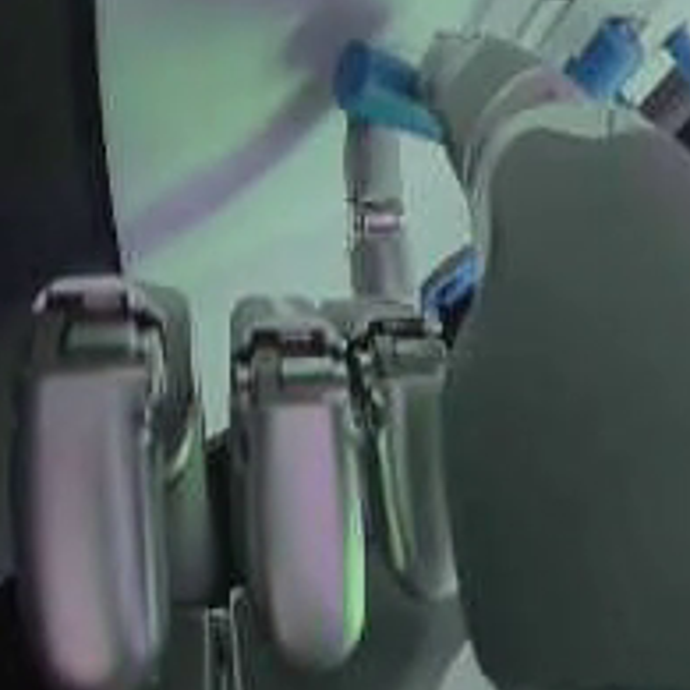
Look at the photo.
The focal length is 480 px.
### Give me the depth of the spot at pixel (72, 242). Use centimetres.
about 12.0 cm

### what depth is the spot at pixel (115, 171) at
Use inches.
about 4.3 in

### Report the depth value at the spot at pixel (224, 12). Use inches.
about 3.6 in

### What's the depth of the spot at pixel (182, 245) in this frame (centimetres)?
about 15.0 cm

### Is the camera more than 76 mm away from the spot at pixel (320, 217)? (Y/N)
Y

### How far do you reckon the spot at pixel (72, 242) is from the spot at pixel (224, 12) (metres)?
about 0.066 m

